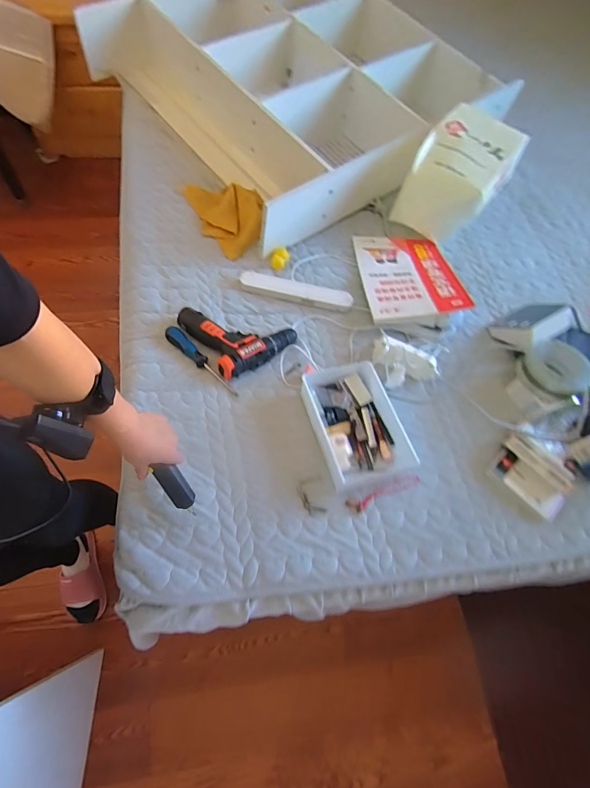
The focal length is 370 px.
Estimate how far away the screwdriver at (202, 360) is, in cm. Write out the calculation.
Edges: (167, 327), (236, 396)
Actual size across the line of sight ≈ 19.5 cm
Size in pixels = √((236 - 167)² + (396 - 327)²) = 98 px
Depth = focal length × actual size / size in pixels = 370 × 19.5 / 98 = 73.6 cm
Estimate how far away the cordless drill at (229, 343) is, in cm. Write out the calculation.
Edges: (177, 318), (296, 342)
Actual size across the line of sight ≈ 25.6 cm
Size in pixels = √((296 - 177)² + (342 - 318)²) = 121 px
Depth = focal length × actual size / size in pixels = 370 × 25.6 / 121 = 78.3 cm
